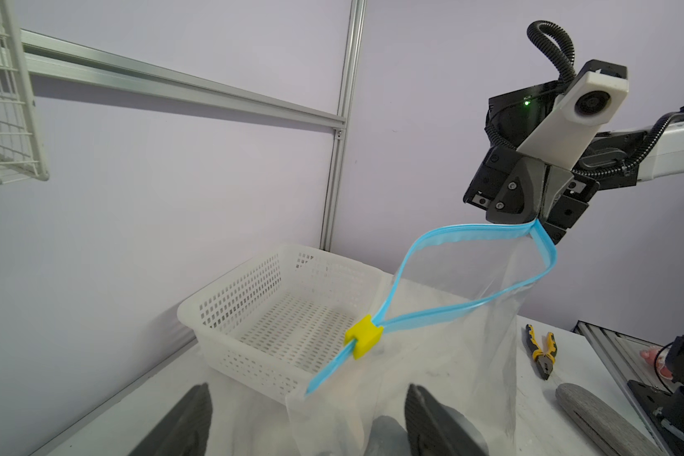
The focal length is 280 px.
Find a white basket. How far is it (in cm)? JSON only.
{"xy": [270, 318], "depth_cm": 57.3}
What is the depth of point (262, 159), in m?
0.573
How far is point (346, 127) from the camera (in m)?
0.849
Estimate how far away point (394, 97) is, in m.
0.786
